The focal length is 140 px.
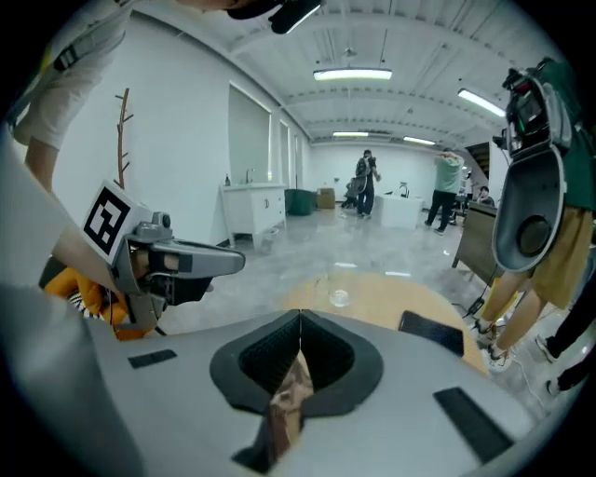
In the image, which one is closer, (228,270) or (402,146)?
(228,270)

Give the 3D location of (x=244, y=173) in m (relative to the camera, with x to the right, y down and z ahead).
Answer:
(-0.915, -1.071, 2.133)

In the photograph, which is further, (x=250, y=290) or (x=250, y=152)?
(x=250, y=152)

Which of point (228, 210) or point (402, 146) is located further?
point (402, 146)

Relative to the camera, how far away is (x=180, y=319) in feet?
2.307

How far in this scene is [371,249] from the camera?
5.413 ft

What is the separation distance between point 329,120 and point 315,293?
520.2 cm

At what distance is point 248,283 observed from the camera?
1.108 metres

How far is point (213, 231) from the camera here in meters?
1.595

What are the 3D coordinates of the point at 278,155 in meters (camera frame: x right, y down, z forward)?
(-0.474, -1.914, 2.950)

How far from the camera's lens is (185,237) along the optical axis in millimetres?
1241

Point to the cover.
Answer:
[290,396]

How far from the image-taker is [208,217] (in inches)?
59.00

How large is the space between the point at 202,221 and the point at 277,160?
7.451ft

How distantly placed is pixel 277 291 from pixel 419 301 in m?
0.906

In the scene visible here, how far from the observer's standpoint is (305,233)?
2.249 m

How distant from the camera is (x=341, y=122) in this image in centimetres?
365.4

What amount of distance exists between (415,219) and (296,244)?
248.0 centimetres
